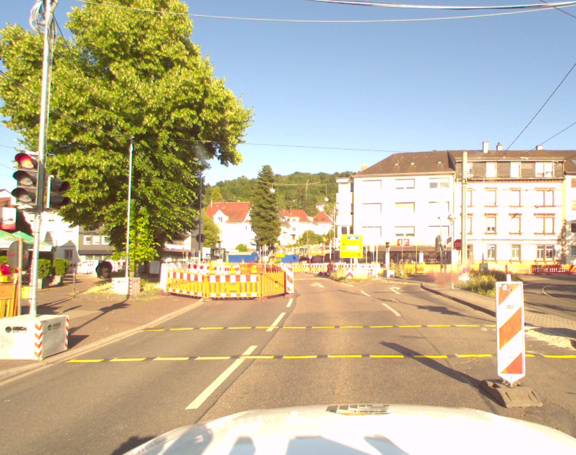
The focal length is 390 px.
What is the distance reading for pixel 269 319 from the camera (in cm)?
1019

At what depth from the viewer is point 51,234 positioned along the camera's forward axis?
70385 millimetres

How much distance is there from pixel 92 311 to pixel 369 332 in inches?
344

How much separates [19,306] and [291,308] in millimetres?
6539

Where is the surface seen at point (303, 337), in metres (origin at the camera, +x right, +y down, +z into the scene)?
(0.36, 2.17, 7.62)

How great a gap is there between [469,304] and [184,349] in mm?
9280

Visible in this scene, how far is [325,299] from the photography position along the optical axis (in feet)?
51.0

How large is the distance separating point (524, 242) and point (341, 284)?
3132 centimetres

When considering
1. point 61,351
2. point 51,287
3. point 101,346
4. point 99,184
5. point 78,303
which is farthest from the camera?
point 51,287

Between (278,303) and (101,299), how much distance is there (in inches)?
251

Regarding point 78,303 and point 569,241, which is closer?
point 78,303

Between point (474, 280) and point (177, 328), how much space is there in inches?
647

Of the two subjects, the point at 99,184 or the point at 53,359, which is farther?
the point at 99,184

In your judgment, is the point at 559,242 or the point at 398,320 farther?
the point at 559,242

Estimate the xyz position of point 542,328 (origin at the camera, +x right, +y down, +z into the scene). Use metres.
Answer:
(5.29, 2.07, 7.15)

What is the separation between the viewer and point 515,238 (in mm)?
42856

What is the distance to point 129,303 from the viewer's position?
14.1 meters

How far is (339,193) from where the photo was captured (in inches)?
2025

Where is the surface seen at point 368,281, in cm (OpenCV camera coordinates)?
(583, 378, 2670)

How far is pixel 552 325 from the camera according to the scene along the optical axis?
24.4ft

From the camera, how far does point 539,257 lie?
4227 cm

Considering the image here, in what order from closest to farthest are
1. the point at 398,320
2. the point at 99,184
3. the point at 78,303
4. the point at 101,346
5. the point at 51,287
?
1. the point at 101,346
2. the point at 398,320
3. the point at 78,303
4. the point at 99,184
5. the point at 51,287

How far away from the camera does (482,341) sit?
20.7 feet
